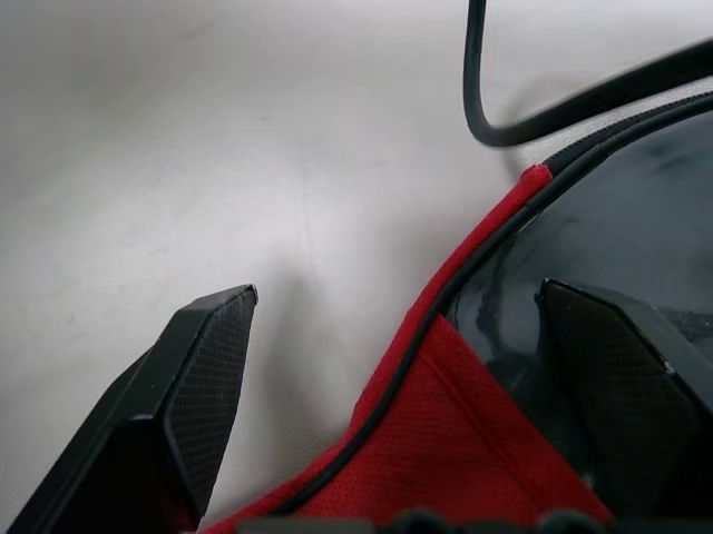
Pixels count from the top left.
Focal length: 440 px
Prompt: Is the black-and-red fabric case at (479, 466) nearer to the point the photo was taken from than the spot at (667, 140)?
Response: yes

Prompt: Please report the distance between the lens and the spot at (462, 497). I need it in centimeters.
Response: The spot at (462, 497) lies at roughly 8.4 cm from the camera.

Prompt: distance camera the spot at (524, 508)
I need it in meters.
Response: The spot at (524, 508) is at a depth of 0.082 m.

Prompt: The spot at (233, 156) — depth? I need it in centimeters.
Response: In camera coordinates, the spot at (233, 156) has a depth of 15.4 cm.

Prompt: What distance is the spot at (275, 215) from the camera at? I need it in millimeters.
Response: Along the camera's viewing axis, the spot at (275, 215) is 141 mm out.

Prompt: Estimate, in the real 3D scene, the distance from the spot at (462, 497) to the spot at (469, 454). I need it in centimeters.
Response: The 3D distance between the spot at (462, 497) and the spot at (469, 454) comes to 0.8 cm.

